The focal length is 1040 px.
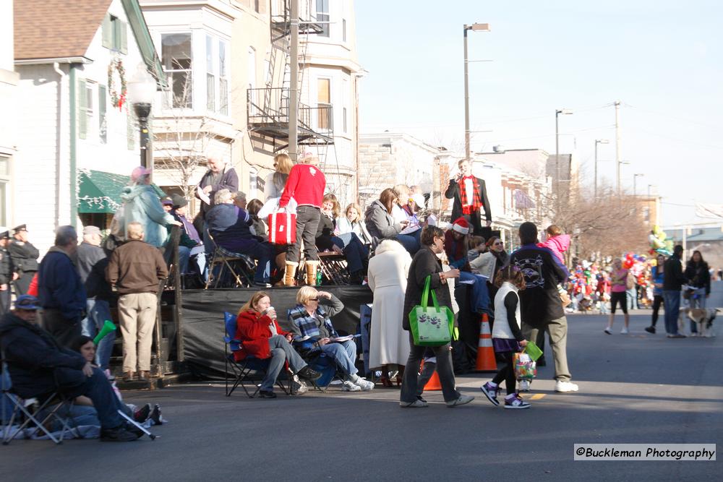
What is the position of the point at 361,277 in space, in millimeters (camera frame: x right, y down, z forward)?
(-6, 559, 16094)

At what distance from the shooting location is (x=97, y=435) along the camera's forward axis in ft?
32.7

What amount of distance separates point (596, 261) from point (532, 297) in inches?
2006

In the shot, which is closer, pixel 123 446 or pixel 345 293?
pixel 123 446

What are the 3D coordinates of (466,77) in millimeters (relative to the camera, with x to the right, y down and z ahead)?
(3890, -6043, 38500)

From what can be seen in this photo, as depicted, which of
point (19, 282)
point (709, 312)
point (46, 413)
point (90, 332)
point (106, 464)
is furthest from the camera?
point (709, 312)

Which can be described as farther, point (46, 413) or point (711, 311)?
point (711, 311)

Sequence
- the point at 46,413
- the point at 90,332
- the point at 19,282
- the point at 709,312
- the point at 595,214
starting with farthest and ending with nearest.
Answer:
1. the point at 595,214
2. the point at 709,312
3. the point at 19,282
4. the point at 90,332
5. the point at 46,413

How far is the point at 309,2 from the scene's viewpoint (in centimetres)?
3850

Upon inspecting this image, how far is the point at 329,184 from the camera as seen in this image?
39.1 m

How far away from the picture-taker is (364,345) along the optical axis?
47.0 feet

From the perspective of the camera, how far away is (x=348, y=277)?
643 inches

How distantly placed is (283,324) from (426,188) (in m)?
20.9

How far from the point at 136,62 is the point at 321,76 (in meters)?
12.1

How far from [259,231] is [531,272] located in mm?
5018

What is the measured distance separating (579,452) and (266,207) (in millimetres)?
7700

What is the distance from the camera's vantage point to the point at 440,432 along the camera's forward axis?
376 inches

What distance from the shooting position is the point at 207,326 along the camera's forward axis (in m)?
15.4

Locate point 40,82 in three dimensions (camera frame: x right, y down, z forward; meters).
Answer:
(-7.77, -3.84, 25.23)

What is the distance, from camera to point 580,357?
1717cm

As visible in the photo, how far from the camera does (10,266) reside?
16125 mm

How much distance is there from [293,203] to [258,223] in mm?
1356
